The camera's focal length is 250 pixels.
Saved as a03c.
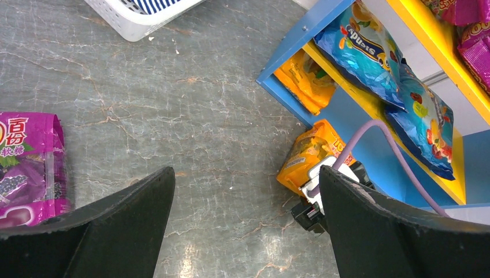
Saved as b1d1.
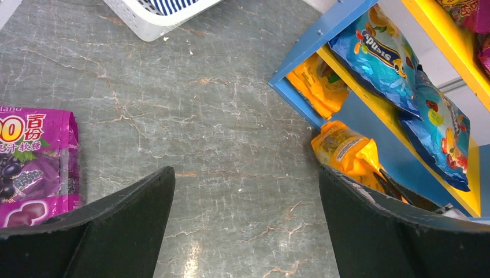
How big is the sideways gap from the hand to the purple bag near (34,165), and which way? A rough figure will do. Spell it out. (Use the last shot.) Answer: left by twenty-two centimetres
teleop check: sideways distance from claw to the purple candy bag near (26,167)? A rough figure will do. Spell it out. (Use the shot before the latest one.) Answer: left by twenty-two centimetres
